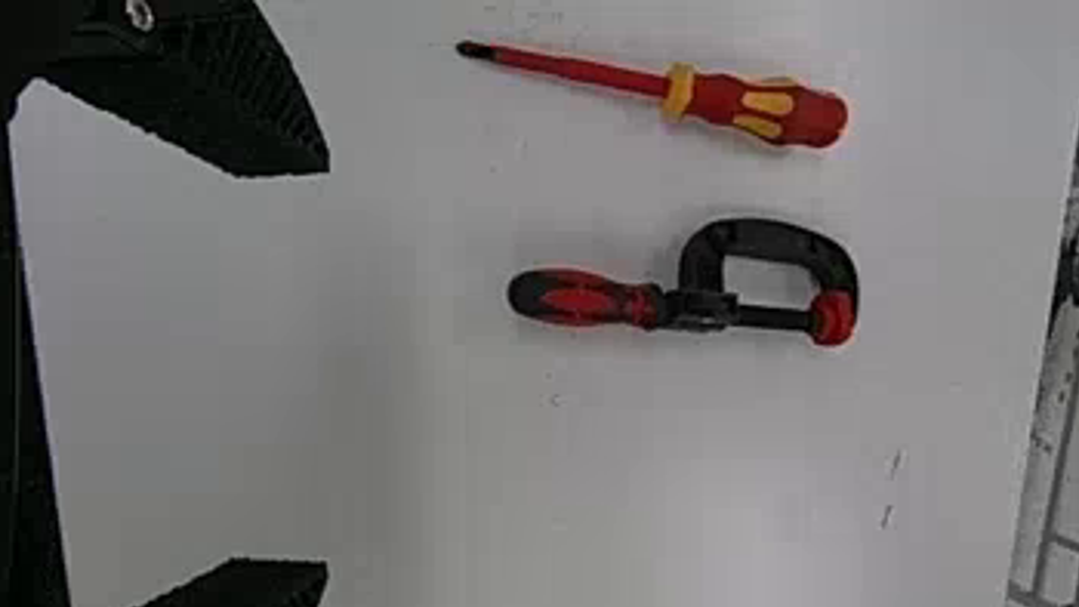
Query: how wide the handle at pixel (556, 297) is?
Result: About 0.024 metres, judging by the image.
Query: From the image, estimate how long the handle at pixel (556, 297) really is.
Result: Maybe 0.074 metres.
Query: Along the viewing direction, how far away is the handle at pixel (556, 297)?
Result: 0.296 metres.
